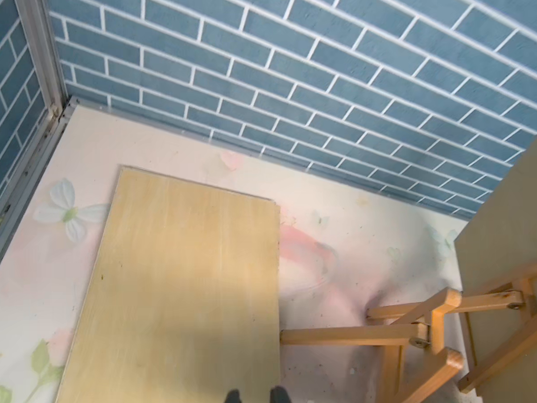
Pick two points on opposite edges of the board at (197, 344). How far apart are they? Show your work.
Physical size ≈ 30.6 cm
Edges: (79, 317), (278, 364)
Size in pixels = √((278 − 79)² + (364 − 317)²) = 204 px
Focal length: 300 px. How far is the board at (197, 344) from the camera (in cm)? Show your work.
Distance from the camera = focal length × physical size / size in pixels = 300 × 30.6 / 204 = 45.0 cm
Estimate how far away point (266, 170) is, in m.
0.675
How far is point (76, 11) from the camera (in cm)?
48.0
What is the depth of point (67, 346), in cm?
41.0
